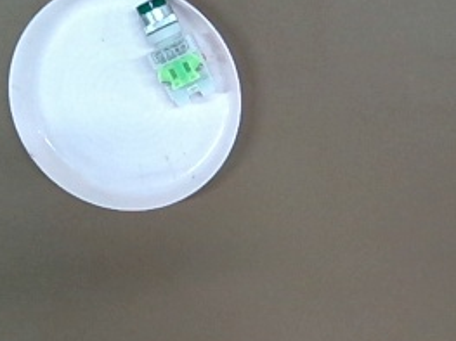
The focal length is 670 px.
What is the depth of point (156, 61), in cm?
51.6
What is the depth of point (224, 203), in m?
0.581
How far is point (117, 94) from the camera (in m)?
0.550
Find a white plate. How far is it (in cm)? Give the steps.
Pixel: (101, 128)
Edges: (9, 96), (240, 96)
Apparent span = 240 - 9 = 231 px
Real span ≈ 18.5 cm
Distance from the camera = focal length × real span / apparent span = 670 × 18.5 / 231 = 53.7 cm
